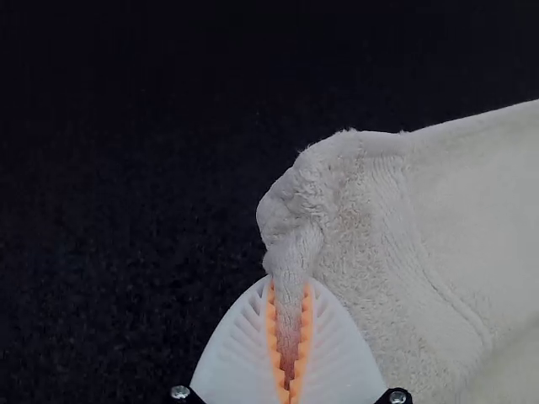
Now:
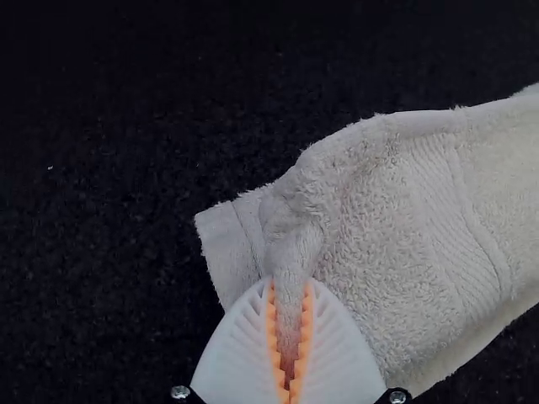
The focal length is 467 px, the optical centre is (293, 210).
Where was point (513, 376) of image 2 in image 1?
out of view
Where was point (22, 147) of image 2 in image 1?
out of view
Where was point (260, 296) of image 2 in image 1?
moved
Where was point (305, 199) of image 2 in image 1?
moved
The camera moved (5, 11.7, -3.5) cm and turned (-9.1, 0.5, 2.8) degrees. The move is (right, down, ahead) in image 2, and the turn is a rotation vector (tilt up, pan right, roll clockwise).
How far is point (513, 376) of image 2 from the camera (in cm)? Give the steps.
In image 1: out of view, so can't triangulate
Estimated depth ≈ 16.9 cm
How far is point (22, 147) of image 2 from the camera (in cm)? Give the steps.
In image 1: out of view, so can't triangulate
Estimated depth ≈ 17.3 cm
